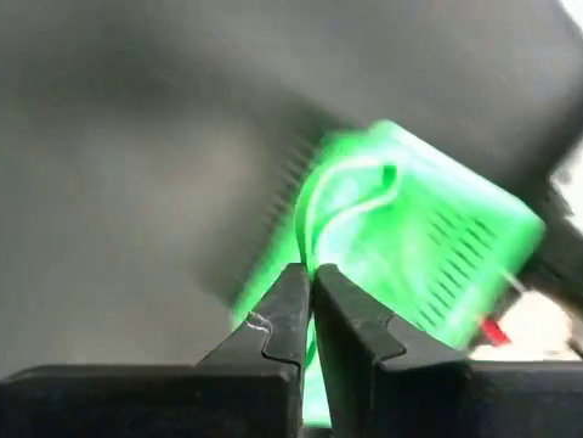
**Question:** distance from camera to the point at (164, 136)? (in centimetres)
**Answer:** The camera is 18.0 centimetres from the point at (164, 136).

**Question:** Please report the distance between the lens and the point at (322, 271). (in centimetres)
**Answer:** The depth is 9.7 centimetres.

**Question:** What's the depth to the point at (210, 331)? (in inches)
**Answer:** It's about 9.0 inches away.

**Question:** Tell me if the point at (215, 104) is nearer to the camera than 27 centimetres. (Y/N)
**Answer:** Y

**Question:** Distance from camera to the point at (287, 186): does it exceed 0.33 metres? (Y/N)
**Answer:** N

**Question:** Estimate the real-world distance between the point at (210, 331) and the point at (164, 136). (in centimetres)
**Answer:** Straight line: 11.5 centimetres.

